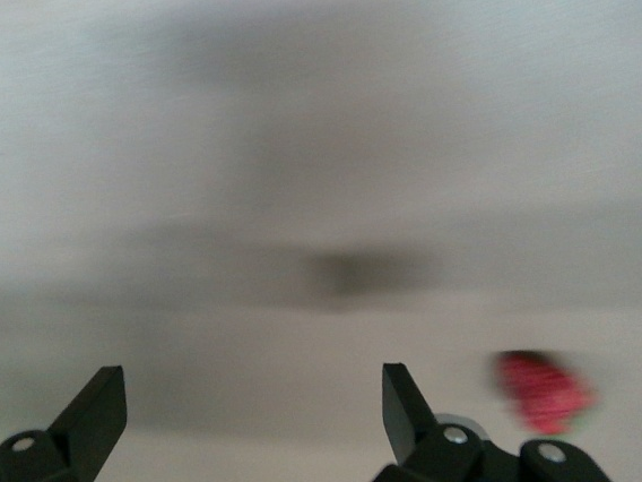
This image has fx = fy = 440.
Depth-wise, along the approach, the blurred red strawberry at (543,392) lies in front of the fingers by 1.0 inches.
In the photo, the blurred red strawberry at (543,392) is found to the right of the gripper.
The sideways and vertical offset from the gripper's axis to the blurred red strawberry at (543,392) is 5.0 inches to the right and 0.9 inches down.
